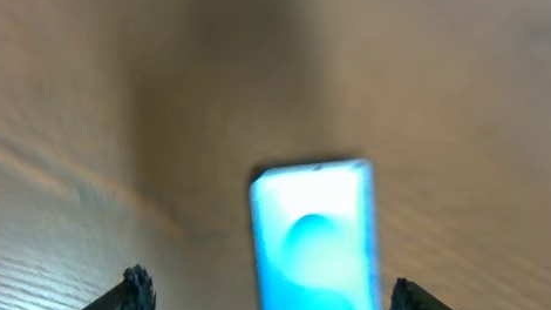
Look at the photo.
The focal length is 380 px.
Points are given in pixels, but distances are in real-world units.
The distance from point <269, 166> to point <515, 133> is 226 millimeters.
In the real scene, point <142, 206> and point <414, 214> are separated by 190 millimeters, point to point.
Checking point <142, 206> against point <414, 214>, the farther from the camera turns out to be point <414, 214>.
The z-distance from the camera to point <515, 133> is 325 millimeters.
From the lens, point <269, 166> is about 241 millimeters away.
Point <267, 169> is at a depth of 241 millimeters.
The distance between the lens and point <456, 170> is 298 millimeters.
